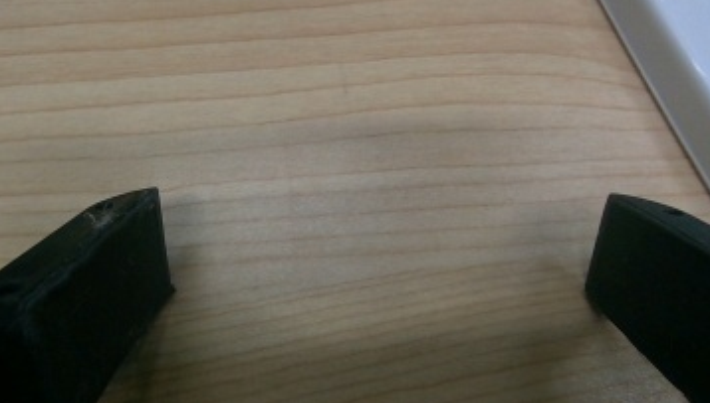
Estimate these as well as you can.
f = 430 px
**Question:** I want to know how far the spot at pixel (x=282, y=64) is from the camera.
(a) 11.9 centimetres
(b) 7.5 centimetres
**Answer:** (a)

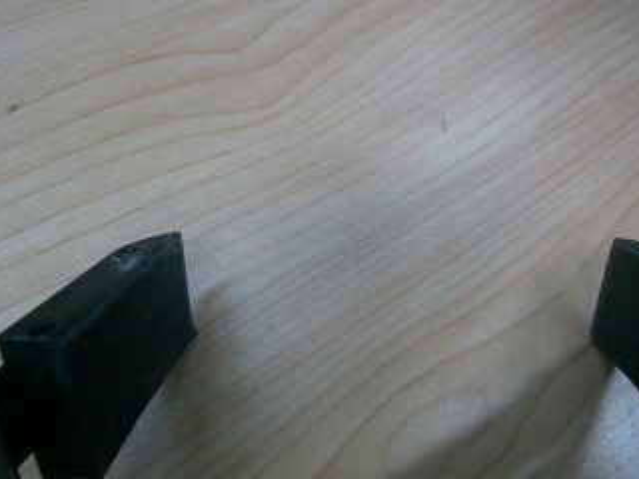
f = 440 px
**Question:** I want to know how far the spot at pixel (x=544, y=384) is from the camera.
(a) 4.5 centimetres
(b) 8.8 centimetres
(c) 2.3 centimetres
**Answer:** (b)

